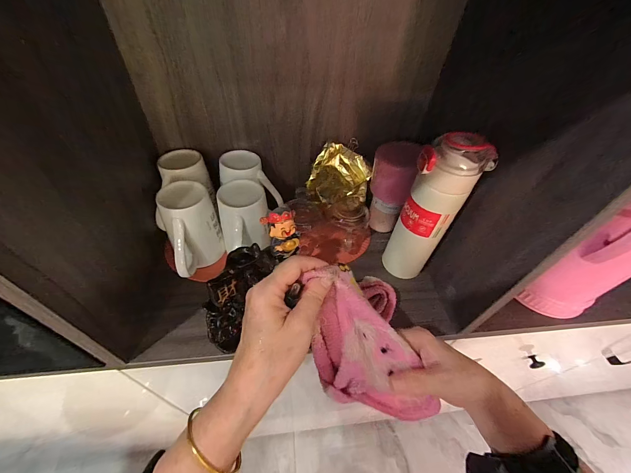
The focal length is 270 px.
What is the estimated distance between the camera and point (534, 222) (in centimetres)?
26.6

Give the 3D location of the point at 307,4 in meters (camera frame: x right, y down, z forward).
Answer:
(-0.010, -0.281, 0.328)

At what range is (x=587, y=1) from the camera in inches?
8.74

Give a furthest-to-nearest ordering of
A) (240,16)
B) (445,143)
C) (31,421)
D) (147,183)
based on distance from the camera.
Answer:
(31,421) → (147,183) → (240,16) → (445,143)

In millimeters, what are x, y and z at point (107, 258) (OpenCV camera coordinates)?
(-236, 25, 307)

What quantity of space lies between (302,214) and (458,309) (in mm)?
282

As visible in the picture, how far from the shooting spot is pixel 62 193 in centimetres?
25.1

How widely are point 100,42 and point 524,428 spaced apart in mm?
600

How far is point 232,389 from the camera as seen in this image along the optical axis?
7.62 inches

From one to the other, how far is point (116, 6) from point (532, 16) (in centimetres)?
44.7

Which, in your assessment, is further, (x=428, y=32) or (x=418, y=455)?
(x=418, y=455)

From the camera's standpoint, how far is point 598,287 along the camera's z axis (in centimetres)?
37.8

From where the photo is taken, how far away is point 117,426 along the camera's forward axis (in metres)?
1.070

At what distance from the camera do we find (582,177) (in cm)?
22.1

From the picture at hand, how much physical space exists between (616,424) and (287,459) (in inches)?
53.44

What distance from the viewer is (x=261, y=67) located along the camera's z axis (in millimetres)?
374

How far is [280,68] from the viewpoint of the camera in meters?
0.376

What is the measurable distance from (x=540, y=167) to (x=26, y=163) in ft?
1.466

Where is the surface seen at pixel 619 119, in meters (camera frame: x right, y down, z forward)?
(0.219, -0.085, 0.195)

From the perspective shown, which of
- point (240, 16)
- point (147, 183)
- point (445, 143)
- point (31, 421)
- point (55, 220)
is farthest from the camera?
point (31, 421)

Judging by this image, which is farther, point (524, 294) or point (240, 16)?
point (524, 294)

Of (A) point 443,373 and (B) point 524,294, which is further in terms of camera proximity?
(B) point 524,294

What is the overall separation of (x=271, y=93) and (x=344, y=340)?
1.162 ft
